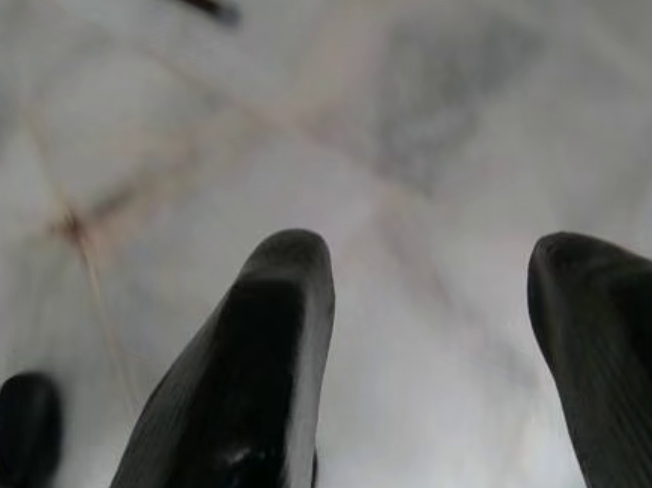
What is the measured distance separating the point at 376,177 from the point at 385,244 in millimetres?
77

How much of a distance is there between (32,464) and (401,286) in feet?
1.345

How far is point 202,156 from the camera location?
2.307 ft

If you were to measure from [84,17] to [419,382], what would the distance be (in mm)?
625

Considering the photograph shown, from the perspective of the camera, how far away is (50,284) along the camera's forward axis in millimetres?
682

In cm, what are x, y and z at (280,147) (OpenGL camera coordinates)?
(-5.3, 11.3, -70.2)

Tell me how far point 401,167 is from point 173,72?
1.009ft

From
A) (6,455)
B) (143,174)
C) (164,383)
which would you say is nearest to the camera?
(164,383)

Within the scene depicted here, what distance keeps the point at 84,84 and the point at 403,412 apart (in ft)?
1.801

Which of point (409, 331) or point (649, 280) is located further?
point (409, 331)

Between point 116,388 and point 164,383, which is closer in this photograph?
point 164,383

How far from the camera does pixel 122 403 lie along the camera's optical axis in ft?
2.158

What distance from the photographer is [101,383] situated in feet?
2.172

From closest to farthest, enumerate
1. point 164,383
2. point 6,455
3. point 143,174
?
point 164,383
point 6,455
point 143,174

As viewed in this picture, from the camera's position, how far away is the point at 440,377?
0.655 m

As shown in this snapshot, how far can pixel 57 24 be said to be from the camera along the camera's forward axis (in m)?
0.787

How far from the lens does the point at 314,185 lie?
0.689 meters

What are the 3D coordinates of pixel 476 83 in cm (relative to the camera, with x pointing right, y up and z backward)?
(18.7, 19.9, -73.4)

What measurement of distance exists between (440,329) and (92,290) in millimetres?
389

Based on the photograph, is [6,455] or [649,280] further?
[6,455]

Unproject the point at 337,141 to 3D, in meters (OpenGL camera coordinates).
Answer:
(0.014, 0.120, -0.701)

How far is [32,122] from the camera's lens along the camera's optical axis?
743 mm

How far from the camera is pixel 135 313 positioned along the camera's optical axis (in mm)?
673
